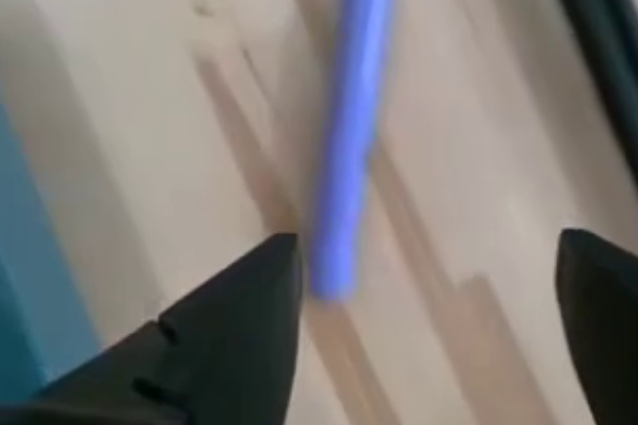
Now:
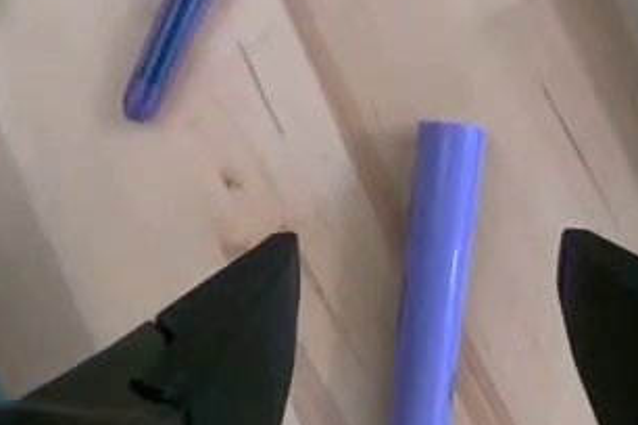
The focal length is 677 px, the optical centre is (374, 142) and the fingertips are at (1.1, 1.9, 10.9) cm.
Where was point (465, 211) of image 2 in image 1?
[379, 41]
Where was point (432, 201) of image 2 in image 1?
[354, 31]
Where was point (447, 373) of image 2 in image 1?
[361, 167]
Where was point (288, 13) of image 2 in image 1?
out of view
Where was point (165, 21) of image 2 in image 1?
out of view
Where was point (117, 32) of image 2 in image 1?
out of view
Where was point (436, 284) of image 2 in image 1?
[356, 93]
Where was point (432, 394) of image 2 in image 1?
[351, 184]
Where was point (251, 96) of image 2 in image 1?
out of view
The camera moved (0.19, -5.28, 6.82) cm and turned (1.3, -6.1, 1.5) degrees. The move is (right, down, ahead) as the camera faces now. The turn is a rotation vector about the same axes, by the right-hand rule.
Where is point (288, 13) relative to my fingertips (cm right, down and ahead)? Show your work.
In image 1: out of view, so can't triangulate
Depth ≈ 19.1 cm
Right of the camera = (x − centre x) × depth ÷ focal length = (288 − 374) × 19.1 ÷ 677 = -2.4 cm
Down from the camera = (y − centre y) × depth ÷ focal length = (13 − 142) × 19.1 ÷ 677 = -3.6 cm
From the fingertips = (right, down, depth) − fingertips = (-2.4, -3.6, 19.1) − (1.1, 1.9, 10.9) = (-3.5, -5.5, 8.2) cm
If I closed now, would that point be between the fingertips? no
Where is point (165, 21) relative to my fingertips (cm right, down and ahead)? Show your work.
In image 1: out of view, so can't triangulate
Depth ≈ 18.3 cm
Right of the camera = (x − centre x) × depth ÷ focal length = (165 − 374) × 18.3 ÷ 677 = -5.6 cm
Down from the camera = (y − centre y) × depth ÷ focal length = (21 − 142) × 18.3 ÷ 677 = -3.3 cm
From the fingertips = (right, down, depth) − fingertips = (-5.6, -3.3, 18.3) − (1.1, 1.9, 10.9) = (-6.7, -5.2, 7.4) cm
If I closed now, would that point be between the fingertips? no
